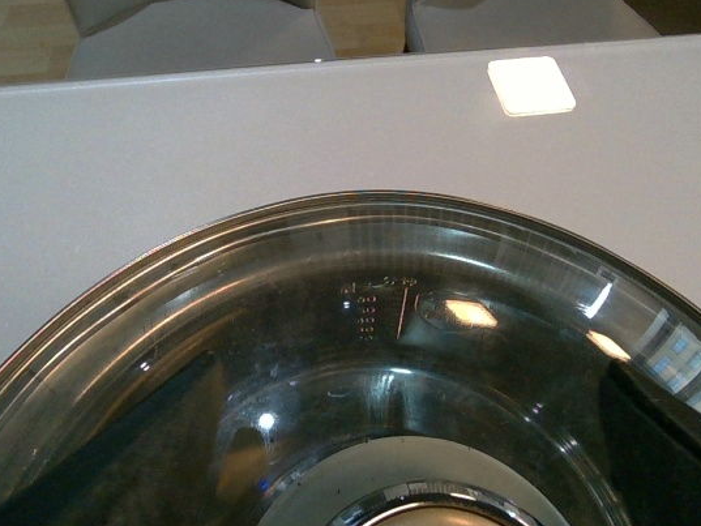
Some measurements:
> Seen from the camera, which is farther off, pixel (189, 0) or pixel (71, 494)?
pixel (189, 0)
> Estimate depth: pixel (176, 1). Use centimeters. Roughly is fine. Number only.
102
> How far is pixel (149, 428) from where the picture was taken in centimeters? Roughly is fine. Number only.
8
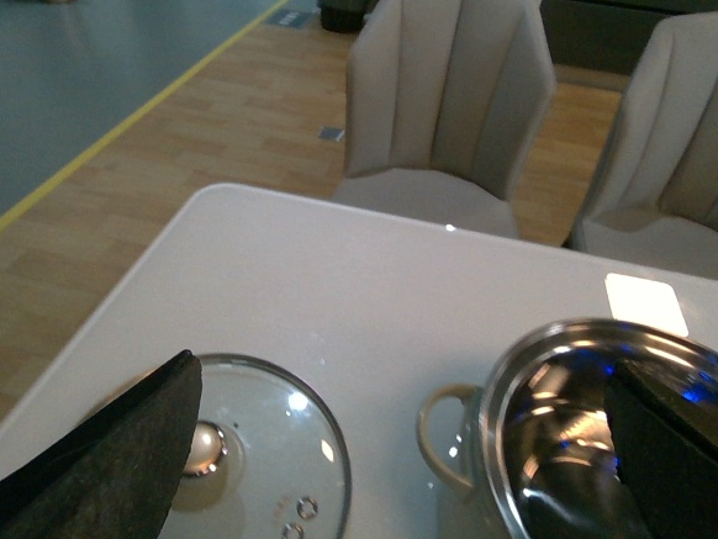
> Seen from the camera, which is farther off, pixel (533, 27) or pixel (390, 532)?
pixel (533, 27)
> Estimate depth: pixel (450, 30). Use centimeters. Roughly is fine. Number only.
117
> How far is pixel (328, 380) from where the picture was taken in centimeters? Roughly is fine. Number only.
49
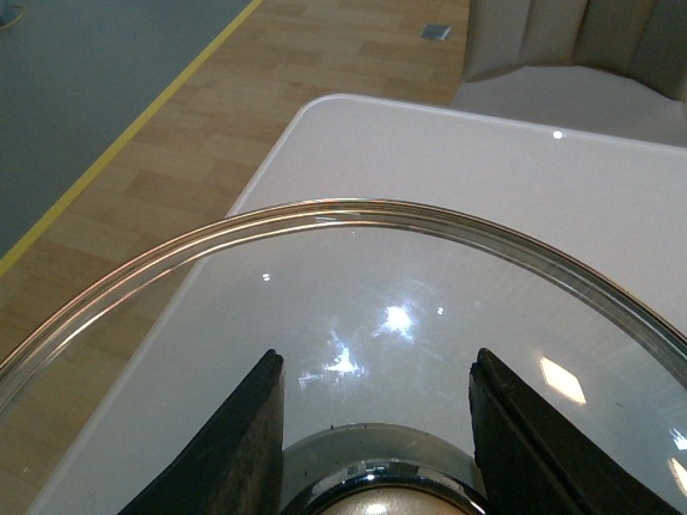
> Seen from the camera, which is farther off, pixel (354, 128) or pixel (619, 74)?
pixel (619, 74)
> Estimate depth: pixel (410, 439). Use centimeters. Roughly is fine. Number only.
9
> How far is pixel (399, 181) from where the picture was taken in centimeters? Roughly is fine. Number only.
47
